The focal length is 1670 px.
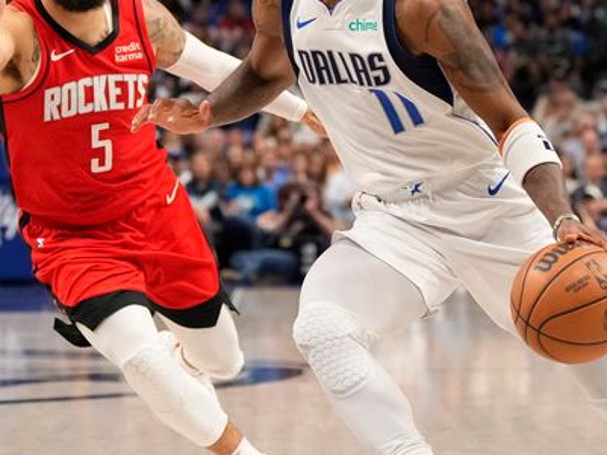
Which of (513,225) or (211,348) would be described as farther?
(211,348)

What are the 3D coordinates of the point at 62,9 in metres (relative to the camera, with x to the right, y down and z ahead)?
(-0.80, -0.73, 5.57)

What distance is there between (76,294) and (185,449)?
4.82 ft

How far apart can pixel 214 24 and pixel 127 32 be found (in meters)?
17.3

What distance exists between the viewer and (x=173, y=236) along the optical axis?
5703 mm

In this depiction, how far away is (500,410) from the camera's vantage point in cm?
761

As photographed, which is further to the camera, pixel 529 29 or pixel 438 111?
pixel 529 29

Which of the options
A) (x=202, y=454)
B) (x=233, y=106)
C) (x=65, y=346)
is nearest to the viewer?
(x=233, y=106)

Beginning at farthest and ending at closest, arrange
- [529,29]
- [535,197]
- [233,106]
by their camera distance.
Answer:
[529,29]
[233,106]
[535,197]

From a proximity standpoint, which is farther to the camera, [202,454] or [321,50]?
[202,454]

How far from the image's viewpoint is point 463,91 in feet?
14.6

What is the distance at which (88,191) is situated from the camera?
558 cm

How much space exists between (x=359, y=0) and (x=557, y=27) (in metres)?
18.5

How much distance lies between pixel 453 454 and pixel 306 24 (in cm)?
229

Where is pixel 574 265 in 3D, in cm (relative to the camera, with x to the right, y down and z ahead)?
(69, 10, 423)

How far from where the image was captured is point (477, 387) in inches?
333

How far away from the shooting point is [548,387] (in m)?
8.41

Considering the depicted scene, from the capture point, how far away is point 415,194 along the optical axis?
480cm

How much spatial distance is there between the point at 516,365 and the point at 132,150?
168 inches

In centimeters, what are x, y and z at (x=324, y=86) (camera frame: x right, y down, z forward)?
(6, -40, 476)

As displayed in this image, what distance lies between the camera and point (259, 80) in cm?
516

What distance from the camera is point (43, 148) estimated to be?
556 cm

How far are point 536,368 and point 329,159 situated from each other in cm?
740
